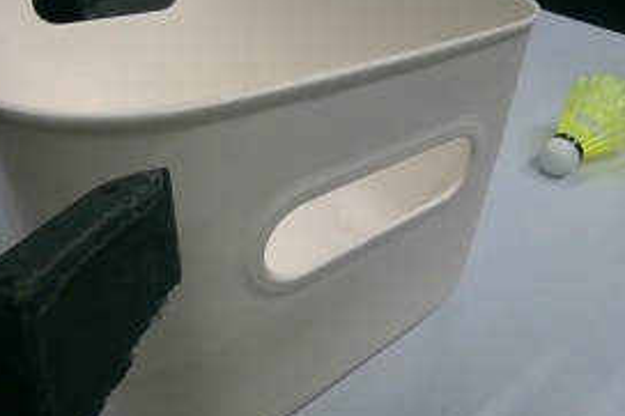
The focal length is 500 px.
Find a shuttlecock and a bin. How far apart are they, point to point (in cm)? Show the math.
Shuttlecock: at (605, 120), depth ≈ 36.0 cm
Bin: at (224, 44), depth ≈ 36.1 cm
Difference in the image plane ≈ 28.1 cm
Depth difference = 36.1 - 36.0 = 0.1 cm
Total distance = √(difference in the image plane² + depth difference²) = √(28.1² + 0.1²) = 28.1 cm
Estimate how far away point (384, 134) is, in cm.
14.0
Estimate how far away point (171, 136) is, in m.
0.098
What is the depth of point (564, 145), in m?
0.349
